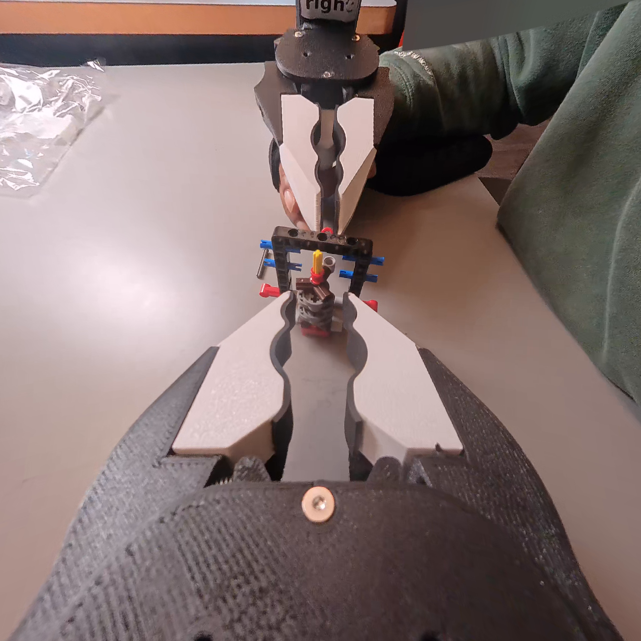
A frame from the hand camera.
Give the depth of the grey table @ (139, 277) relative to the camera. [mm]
About 234 mm

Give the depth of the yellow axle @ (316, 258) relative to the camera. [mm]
About 137 mm

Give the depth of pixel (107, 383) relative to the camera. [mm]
About 189 mm

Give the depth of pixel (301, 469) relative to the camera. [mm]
About 169 mm

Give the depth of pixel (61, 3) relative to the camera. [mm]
About 373 mm

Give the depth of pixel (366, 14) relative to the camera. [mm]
About 434 mm

